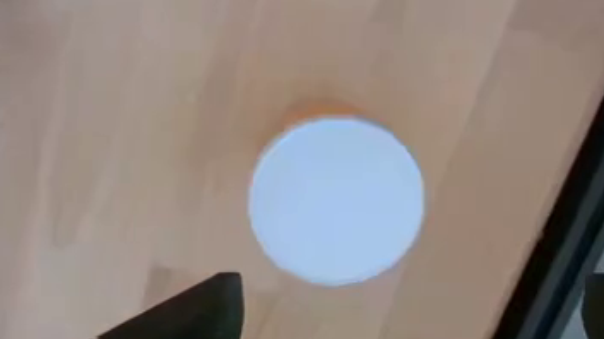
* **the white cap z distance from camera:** 5.5 inches
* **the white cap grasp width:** 1.8 inches
